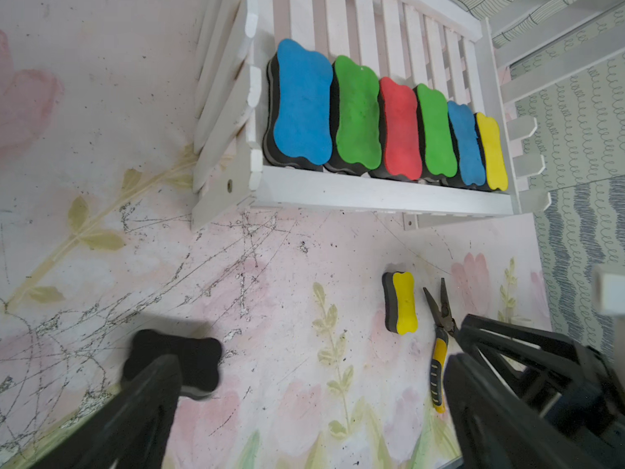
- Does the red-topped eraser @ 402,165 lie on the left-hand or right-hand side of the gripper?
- right
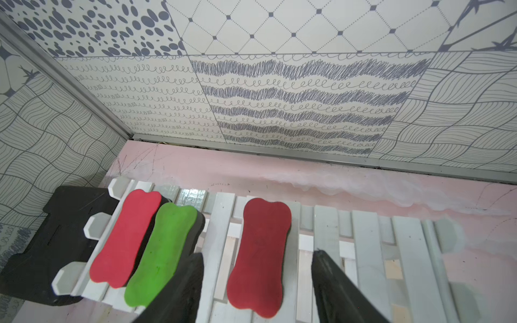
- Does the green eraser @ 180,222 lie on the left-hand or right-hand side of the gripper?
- left
